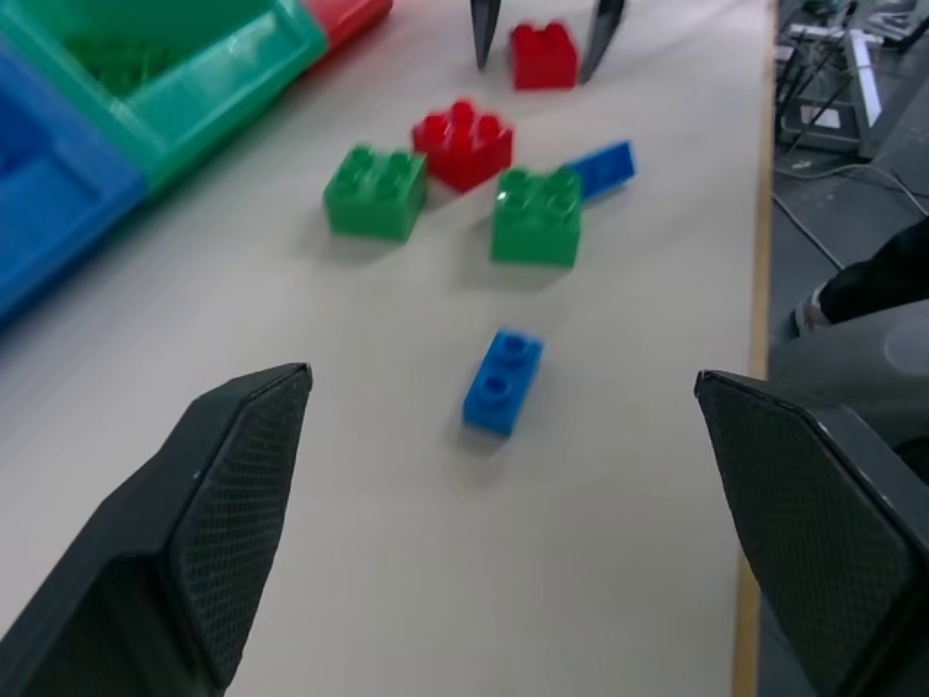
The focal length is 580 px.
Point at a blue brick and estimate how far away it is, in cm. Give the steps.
Position in the image: (502, 381)
Edges: (476, 372), (527, 392)
Apparent size = sqrt((527 - 476)^2 + (392 - 372)^2) = 55 px
Physical size: about 1.7 cm
Depth = focal length * physical size / apparent size = 580 * 1.7 / 55 = 17.9 cm
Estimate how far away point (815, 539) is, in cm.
6.9
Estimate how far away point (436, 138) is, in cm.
24.1
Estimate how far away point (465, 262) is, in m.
0.219
